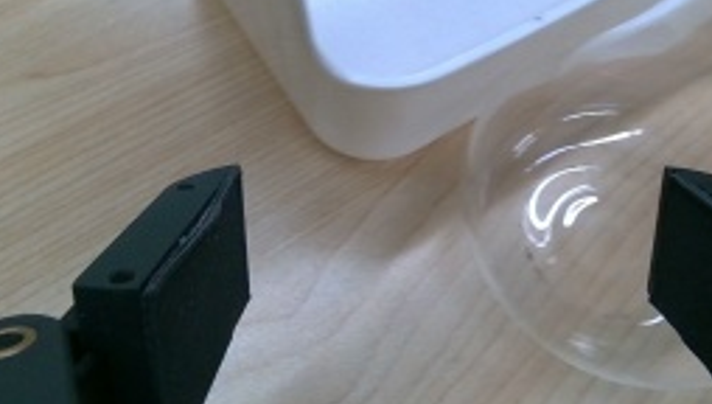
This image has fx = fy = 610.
Between point (135, 402) and point (152, 150), the nearer to the camera turns out to be point (135, 402).
The depth of point (391, 136) is 159 millimeters.
Between point (391, 136) and point (550, 211), the distance is 55 millimeters.
In camera coordinates, point (489, 105) has a depth of 176 millimeters.
Point (430, 304) lies at a distance from point (648, 54) of about 119 millimeters.
